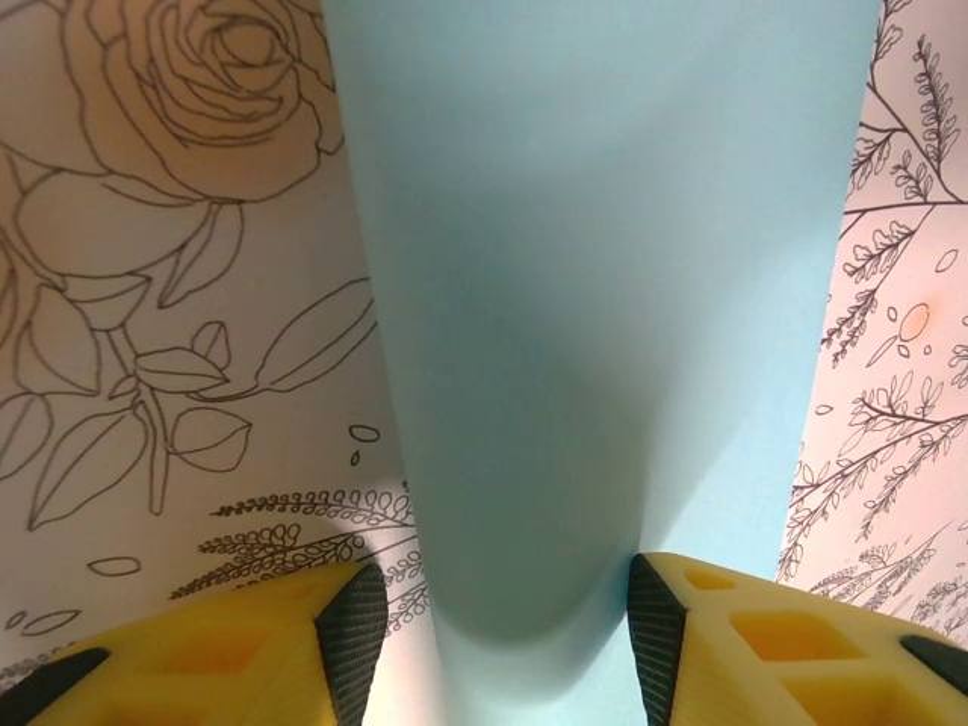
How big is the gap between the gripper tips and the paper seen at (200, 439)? approx 0.050 m
